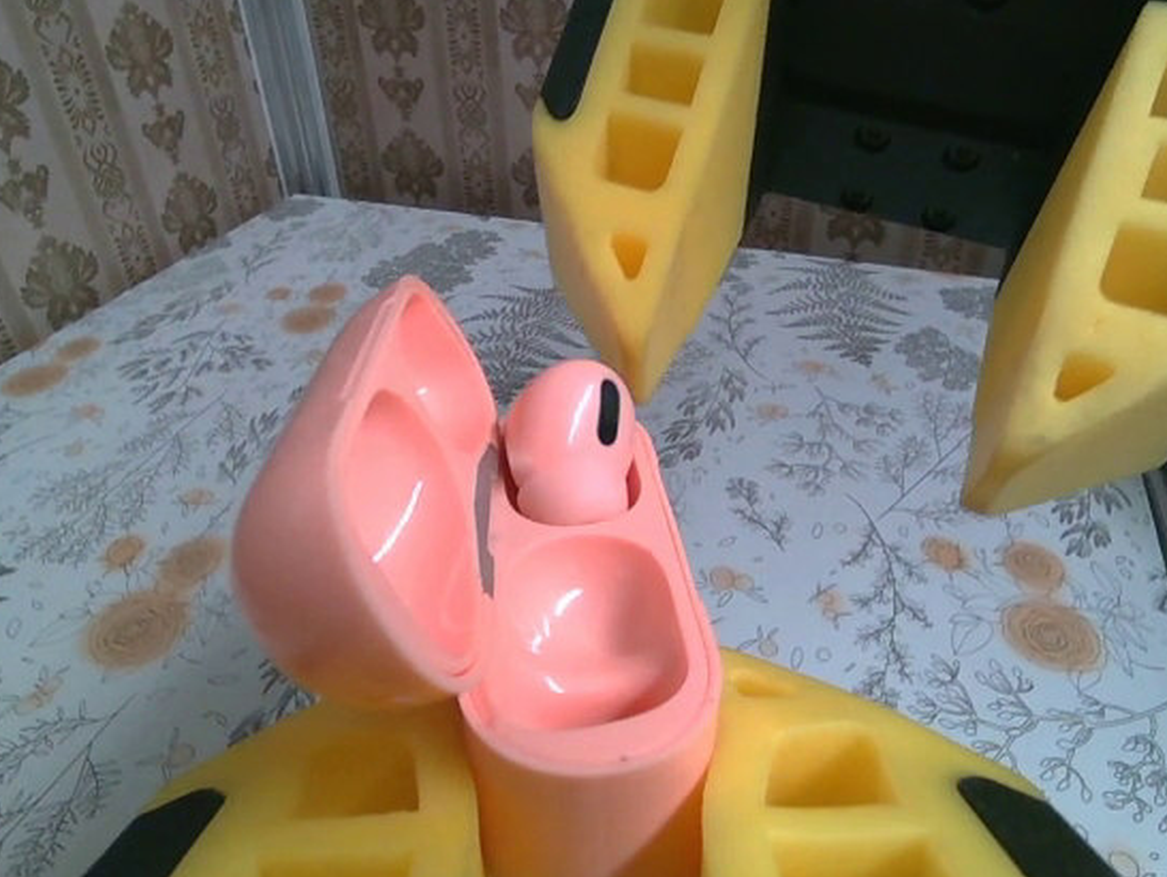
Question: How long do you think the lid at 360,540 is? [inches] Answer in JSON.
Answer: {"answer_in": 1.4}

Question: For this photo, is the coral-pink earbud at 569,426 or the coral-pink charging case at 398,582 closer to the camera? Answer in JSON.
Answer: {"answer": "coral-pink charging case"}

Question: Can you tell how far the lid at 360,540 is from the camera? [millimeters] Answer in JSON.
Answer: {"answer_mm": 58}

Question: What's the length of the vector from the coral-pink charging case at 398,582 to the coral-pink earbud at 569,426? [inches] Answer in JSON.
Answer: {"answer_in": 1.2}

